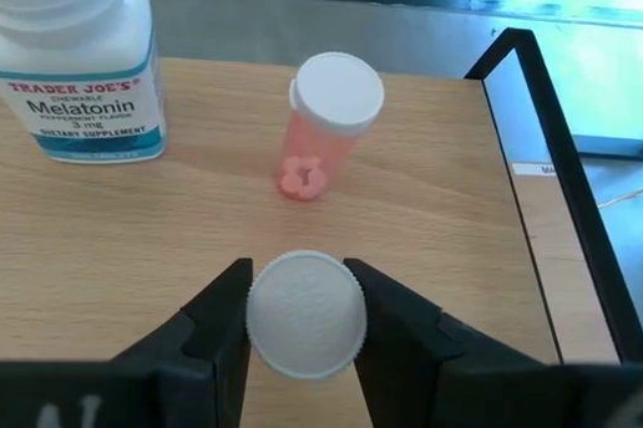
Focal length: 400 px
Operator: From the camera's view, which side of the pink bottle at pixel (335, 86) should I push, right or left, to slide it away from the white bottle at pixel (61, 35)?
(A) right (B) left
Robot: B
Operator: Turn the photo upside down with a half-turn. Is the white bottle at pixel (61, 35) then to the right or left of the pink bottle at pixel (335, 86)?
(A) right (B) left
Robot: A
